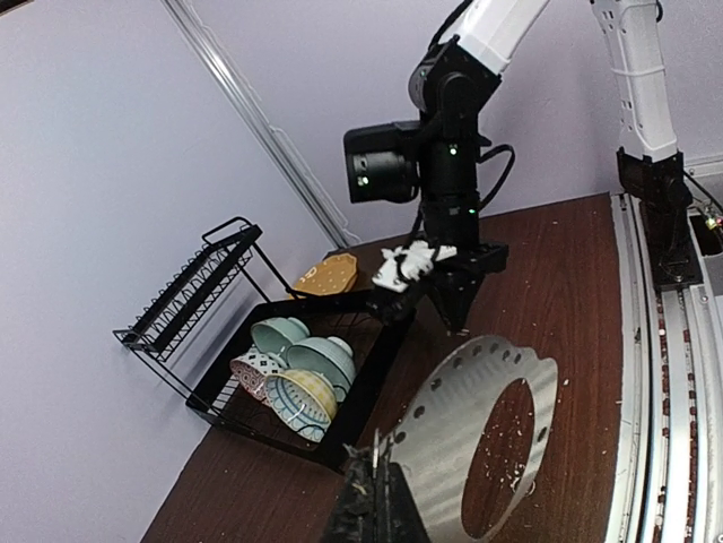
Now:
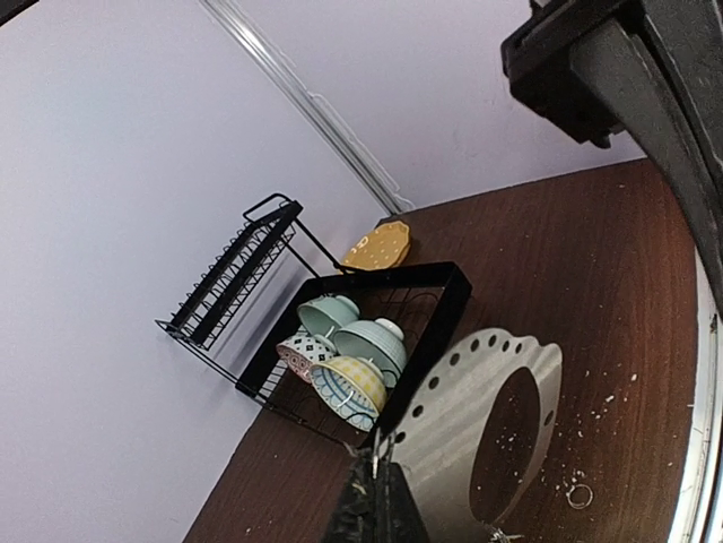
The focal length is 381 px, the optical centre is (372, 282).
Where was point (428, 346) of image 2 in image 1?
[375, 364]
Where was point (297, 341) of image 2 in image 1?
[251, 356]
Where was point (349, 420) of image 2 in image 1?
[300, 432]
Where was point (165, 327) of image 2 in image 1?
[123, 337]
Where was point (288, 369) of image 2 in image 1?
[239, 387]
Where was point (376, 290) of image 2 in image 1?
[325, 315]
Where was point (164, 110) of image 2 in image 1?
[136, 128]
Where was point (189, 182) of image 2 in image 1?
[153, 201]
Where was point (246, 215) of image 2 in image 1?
[205, 237]
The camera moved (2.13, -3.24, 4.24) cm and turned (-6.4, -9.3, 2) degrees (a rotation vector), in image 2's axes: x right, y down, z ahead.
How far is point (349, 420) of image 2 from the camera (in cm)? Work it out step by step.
Same point in image 1: (300, 432)
Lens distortion: too large to triangulate
Estimated depth ≈ 50.8 cm
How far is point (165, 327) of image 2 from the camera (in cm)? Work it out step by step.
Same point in image 1: (123, 337)
Lens distortion: too large to triangulate
Estimated depth ≈ 60.8 cm
